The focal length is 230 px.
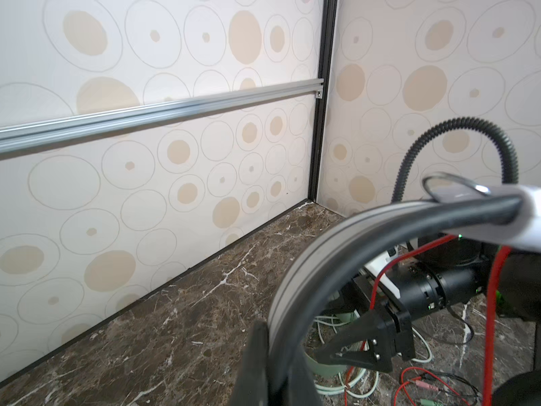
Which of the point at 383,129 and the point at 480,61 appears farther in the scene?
the point at 383,129

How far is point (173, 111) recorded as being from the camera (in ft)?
1.608

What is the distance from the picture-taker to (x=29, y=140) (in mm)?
359

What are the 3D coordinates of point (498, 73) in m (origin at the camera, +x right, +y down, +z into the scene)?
(0.510, -0.272, 0.503)

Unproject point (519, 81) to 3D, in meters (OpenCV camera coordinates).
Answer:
(0.537, -0.246, 0.485)

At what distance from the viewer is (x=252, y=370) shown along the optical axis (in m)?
0.061

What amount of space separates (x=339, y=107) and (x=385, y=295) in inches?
27.67

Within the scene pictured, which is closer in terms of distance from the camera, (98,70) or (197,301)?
(98,70)

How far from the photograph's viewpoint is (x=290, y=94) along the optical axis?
717 millimetres

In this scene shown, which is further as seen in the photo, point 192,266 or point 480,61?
point 192,266

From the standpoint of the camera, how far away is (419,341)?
1.635ft

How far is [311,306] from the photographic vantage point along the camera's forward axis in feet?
0.214

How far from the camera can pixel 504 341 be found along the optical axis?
49.7 centimetres

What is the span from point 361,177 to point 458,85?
1.182 ft

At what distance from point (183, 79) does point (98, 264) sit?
44.0 cm

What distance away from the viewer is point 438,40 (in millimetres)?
556

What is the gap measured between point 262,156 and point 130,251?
0.458m
